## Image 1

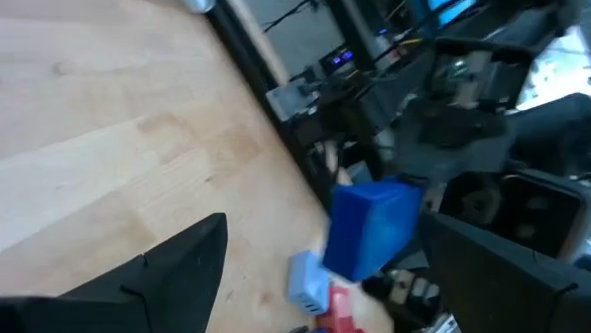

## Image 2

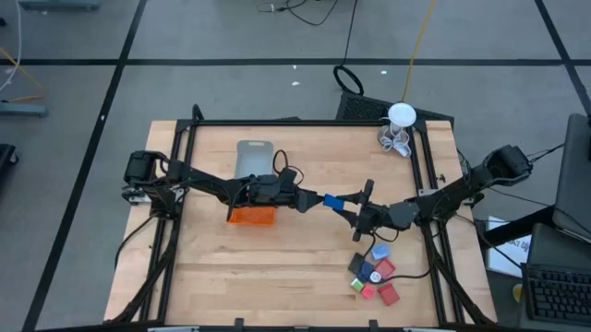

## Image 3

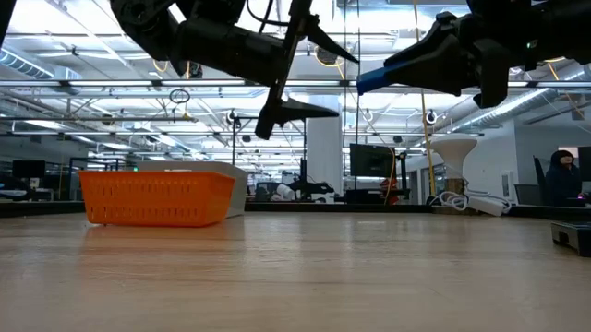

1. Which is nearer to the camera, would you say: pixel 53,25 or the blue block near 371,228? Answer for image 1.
blue block near 371,228
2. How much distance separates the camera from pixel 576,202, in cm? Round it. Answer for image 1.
18
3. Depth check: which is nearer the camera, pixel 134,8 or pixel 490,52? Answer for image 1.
pixel 490,52
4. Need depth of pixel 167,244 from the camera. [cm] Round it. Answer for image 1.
8
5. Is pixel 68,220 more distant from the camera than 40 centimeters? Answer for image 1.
nope
